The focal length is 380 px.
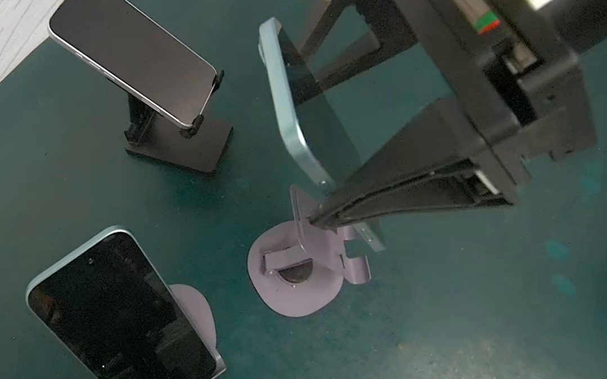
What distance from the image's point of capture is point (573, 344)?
35.2cm

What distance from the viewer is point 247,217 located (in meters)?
0.382

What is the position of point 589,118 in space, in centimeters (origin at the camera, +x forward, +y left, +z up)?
(14.6, -8.6, 2.0)

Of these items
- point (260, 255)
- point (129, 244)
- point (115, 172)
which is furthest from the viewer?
point (115, 172)

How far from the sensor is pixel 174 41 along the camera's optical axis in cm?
34.4

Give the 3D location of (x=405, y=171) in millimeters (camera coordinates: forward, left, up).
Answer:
(148, -34, 6)

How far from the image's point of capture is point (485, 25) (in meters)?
0.139

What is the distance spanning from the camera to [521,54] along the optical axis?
0.442 ft

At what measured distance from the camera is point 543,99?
0.440 ft

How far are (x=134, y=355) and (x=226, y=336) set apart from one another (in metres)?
0.103

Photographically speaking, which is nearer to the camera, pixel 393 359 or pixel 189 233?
pixel 393 359

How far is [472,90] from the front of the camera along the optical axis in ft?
0.439

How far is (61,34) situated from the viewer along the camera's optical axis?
276 mm

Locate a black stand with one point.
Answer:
(184, 148)

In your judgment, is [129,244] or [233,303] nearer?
[129,244]

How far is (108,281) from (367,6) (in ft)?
0.647

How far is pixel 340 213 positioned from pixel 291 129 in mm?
53

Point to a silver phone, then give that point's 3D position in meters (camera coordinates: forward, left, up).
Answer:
(132, 52), at (0.314, 0.153, 0.115)

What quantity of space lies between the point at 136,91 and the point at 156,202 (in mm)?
118
